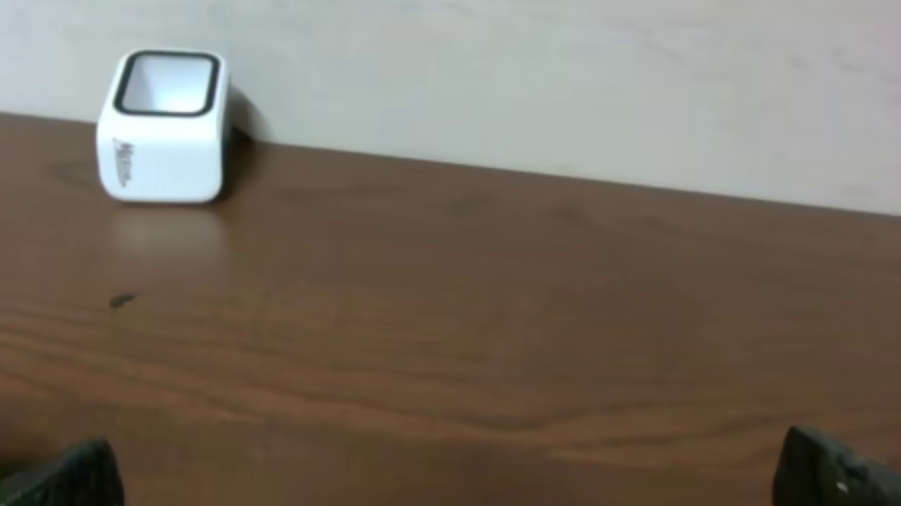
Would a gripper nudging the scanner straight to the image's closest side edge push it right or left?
left
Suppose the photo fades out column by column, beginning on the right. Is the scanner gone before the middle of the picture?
no
